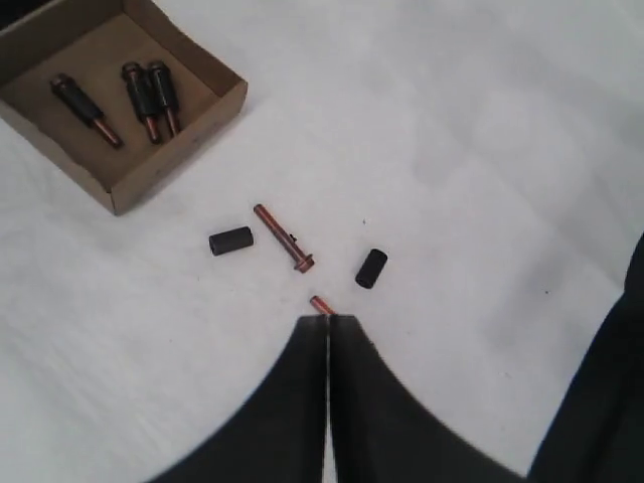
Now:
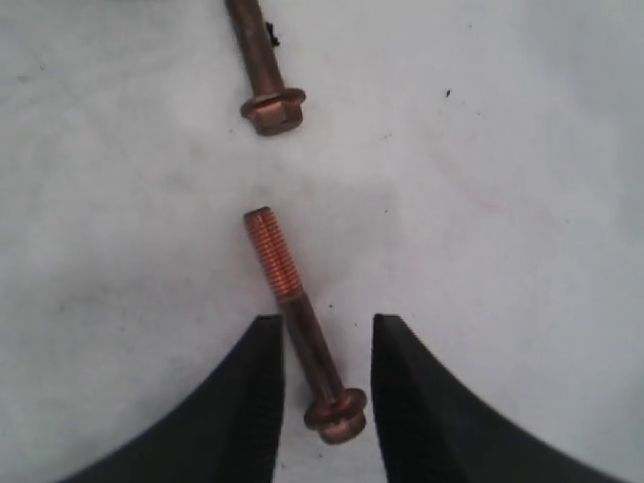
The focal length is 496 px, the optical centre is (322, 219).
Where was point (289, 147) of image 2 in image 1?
[314, 272]
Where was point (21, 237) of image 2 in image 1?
[252, 335]
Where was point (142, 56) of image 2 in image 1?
[259, 267]
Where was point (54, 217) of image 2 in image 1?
[257, 326]
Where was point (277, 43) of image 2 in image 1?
[296, 239]
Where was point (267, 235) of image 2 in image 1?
[319, 305]
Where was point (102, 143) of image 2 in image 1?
[260, 298]
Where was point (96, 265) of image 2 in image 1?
[273, 335]
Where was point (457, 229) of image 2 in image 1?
[388, 271]
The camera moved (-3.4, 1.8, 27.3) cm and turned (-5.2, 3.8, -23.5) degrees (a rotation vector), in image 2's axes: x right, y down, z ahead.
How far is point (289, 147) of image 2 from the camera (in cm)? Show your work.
In image 1: (314, 272)
Lens distortion: small
Corrected for the turn = (314, 272) rotated by (5.2, -3.8, 23.5) degrees = (271, 214)
Parallax in y = 214 - 147 = 67 px
Pixels from centre = 214 - 219 = -5 px
Depth = (focal length × move down - pixels from centre × move ahead) / parallax = (496 × 1.8 - (-5) × 27.3) / 67 = (892.8 - (-136.5)) / 67 = 1029.3 / 67 = 15.4 cm
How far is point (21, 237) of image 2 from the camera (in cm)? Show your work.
In image 1: (252, 335)
Lens distortion: small
Corrected for the turn = (252, 335) rotated by (5.2, -3.8, 23.5) degrees = (189, 247)
Parallax in x = 189 - 21 = 168 px
Pixels from centre = 189 - 322 = -133 px
Depth = (focal length × move right - pixels from centre × move ahead) / parallax = (496 × (-3.4) - (-133) × 27.3) / 168 = (-1686.4 - (-3630.9)) / 168 = 1944.5 / 168 = 11.6 cm
